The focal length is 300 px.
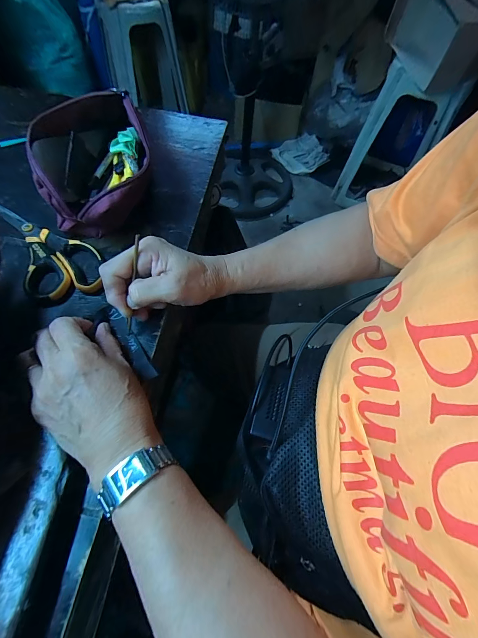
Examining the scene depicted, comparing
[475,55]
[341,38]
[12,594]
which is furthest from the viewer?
[341,38]

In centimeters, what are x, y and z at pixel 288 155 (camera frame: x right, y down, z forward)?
(25.9, -85.0, 156.4)

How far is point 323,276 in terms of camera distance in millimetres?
334

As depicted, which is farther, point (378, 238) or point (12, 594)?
point (378, 238)

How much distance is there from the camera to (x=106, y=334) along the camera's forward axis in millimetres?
284

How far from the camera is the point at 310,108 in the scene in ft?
4.855

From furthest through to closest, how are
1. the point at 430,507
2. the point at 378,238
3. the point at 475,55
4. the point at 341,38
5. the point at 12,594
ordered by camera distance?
the point at 341,38 → the point at 475,55 → the point at 378,238 → the point at 12,594 → the point at 430,507

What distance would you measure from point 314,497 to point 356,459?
64 mm

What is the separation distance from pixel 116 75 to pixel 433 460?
2021mm

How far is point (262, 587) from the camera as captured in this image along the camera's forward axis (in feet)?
0.599

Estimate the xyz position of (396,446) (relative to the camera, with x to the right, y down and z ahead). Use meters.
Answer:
(0.089, 0.072, 0.170)

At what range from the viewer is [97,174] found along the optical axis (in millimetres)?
387

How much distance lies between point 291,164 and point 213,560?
5.506ft

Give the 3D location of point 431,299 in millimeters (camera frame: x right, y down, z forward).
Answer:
(119, -12, 186)

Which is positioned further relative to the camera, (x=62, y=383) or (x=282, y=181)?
(x=282, y=181)

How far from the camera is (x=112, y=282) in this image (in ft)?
0.842

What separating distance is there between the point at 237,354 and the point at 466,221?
855 mm

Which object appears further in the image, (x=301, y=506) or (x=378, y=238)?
(x=378, y=238)

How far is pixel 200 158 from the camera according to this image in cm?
45.1

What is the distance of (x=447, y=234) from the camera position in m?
0.206

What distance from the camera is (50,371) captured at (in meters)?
0.228

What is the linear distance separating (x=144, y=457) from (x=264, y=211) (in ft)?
4.575

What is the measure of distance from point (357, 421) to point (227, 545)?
4.72 inches
